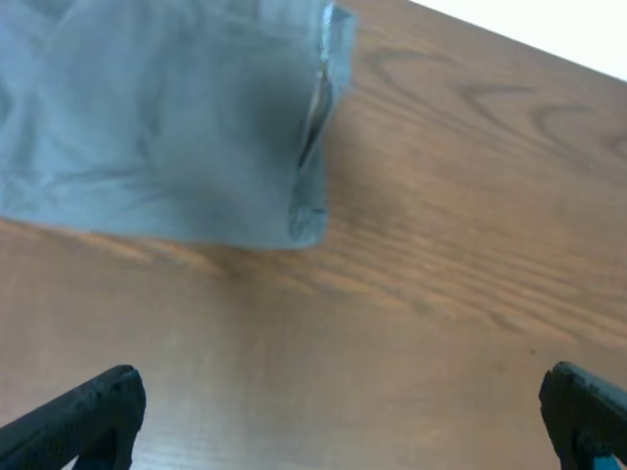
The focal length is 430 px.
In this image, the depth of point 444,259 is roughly 393 mm.
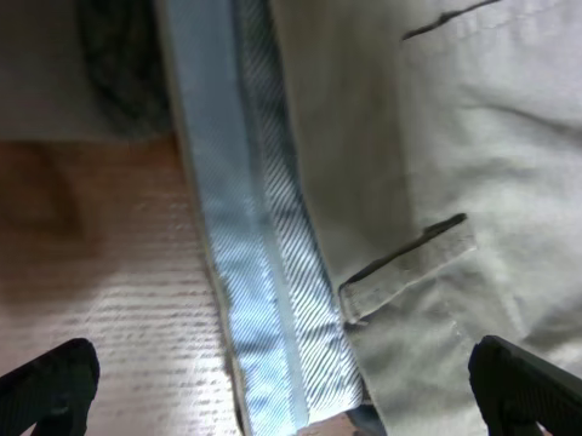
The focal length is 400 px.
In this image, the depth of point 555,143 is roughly 131 mm.
